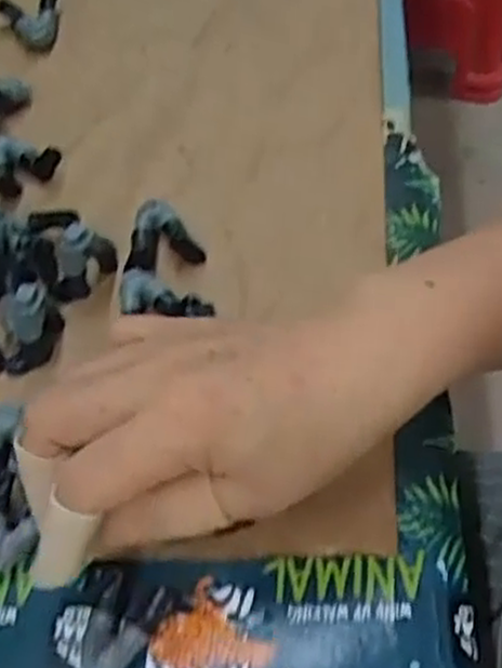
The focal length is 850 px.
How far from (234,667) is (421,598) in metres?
0.073

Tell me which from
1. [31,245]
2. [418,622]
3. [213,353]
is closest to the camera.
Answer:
[213,353]

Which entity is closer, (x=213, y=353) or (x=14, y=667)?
(x=213, y=353)

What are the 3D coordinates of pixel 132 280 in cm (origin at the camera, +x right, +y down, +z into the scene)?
(-5.4, -2.5, 39.3)

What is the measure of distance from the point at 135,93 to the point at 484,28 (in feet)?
3.748

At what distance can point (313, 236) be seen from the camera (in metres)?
0.405

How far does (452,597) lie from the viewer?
32.0 cm

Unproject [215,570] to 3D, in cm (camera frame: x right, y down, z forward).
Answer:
(-1.3, 9.0, 33.3)

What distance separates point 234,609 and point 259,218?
0.188 meters

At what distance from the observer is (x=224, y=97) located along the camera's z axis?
0.469 metres

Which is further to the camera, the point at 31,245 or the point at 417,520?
the point at 31,245

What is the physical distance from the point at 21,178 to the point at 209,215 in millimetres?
104

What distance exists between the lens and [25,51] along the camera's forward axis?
500 millimetres

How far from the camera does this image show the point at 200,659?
1.040ft

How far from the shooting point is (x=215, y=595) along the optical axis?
0.328 meters

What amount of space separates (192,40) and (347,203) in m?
0.159

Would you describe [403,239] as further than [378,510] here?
Yes

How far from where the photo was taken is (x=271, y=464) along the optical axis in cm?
27.7

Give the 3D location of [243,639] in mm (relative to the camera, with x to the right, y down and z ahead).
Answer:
(-2, 112, 319)

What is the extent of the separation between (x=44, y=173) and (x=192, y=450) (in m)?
0.230

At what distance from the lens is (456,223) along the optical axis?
1466 mm

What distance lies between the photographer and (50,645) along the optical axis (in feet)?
1.062

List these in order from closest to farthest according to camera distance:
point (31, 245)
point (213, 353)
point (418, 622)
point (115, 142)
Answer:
point (213, 353) < point (418, 622) < point (31, 245) < point (115, 142)
